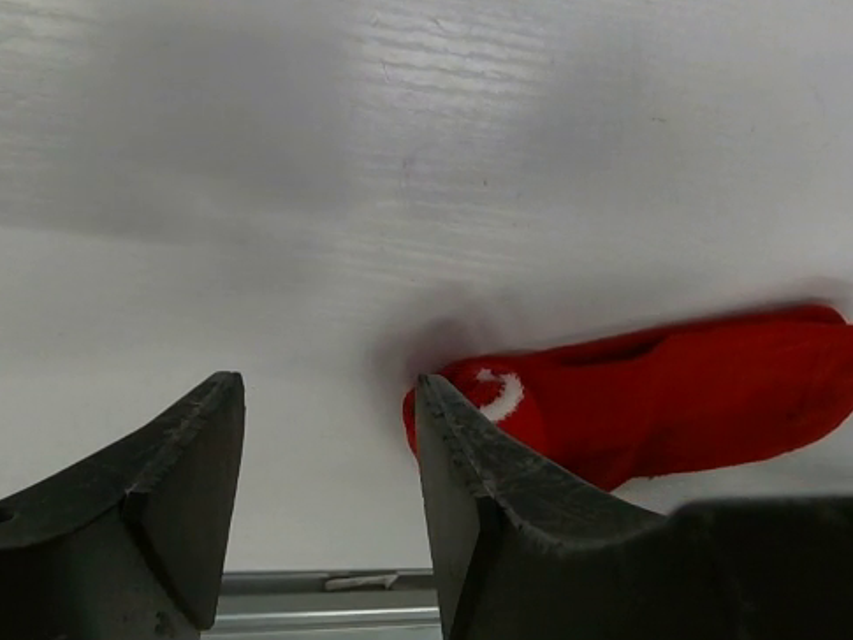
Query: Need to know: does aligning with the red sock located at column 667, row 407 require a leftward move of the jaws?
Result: no
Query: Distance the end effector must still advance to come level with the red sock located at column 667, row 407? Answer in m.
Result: about 0.040 m
